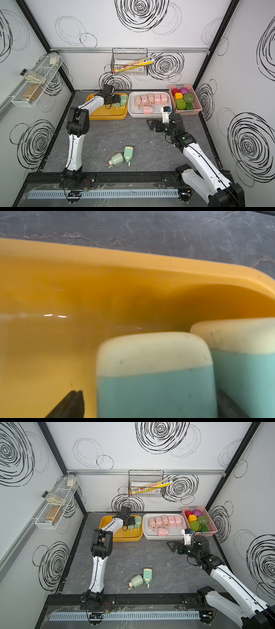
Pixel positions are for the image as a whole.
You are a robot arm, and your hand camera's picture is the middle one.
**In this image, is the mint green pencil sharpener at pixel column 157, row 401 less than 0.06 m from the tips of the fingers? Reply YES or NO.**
YES.

